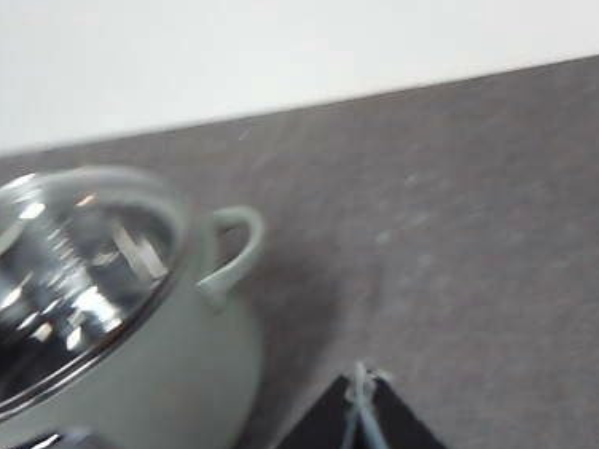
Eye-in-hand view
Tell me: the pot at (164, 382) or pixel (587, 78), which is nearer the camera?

pot at (164, 382)

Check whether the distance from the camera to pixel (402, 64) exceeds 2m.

no

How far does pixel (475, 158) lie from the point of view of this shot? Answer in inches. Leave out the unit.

25.1

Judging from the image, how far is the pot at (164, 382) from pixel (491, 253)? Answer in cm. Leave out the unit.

26.8

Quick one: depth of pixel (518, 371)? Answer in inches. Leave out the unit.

17.0

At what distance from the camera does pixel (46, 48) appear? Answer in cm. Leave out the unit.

86.7

